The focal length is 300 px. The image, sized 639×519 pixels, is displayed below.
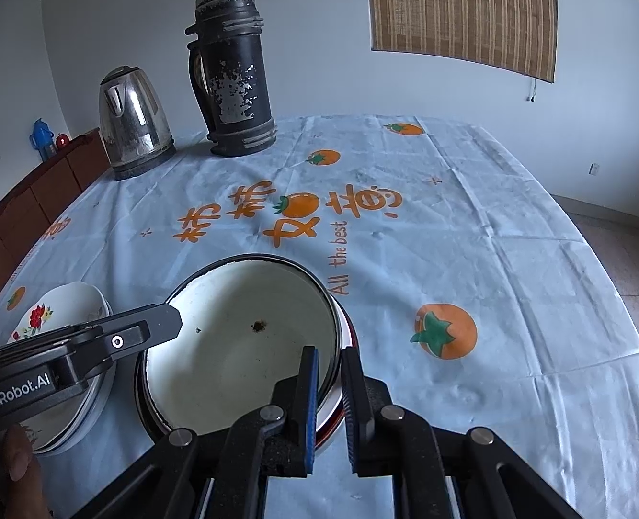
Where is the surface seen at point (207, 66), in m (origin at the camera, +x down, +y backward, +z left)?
(-0.335, -0.400, 0.192)

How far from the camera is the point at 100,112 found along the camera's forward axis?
446 mm

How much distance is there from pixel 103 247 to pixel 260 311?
1.079ft

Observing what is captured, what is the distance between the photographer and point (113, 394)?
0.592 ft

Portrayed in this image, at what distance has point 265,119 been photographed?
1.607ft

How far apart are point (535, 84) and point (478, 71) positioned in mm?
408

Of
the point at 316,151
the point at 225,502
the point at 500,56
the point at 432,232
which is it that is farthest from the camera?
the point at 500,56

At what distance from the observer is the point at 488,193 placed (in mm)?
357

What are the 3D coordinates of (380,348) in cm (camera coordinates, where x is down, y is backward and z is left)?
(6.5, -20.5, -4.5)

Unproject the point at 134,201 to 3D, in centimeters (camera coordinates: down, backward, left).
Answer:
(-10.4, -42.9, 31.8)

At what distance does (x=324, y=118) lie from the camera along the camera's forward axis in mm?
642

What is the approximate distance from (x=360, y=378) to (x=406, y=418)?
2.5 centimetres

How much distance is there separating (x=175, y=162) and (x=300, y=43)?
4.329ft

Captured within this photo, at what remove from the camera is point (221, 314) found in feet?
0.552

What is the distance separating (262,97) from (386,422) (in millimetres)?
529

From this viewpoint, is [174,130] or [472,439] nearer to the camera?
[472,439]

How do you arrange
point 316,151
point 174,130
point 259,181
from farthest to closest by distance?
1. point 174,130
2. point 316,151
3. point 259,181

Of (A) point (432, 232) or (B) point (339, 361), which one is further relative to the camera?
(A) point (432, 232)

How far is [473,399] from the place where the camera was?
0.542 ft

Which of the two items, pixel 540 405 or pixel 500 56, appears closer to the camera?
pixel 540 405

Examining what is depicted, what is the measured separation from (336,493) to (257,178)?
1.310ft

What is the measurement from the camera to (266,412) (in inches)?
2.99

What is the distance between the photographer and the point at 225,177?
43.7cm
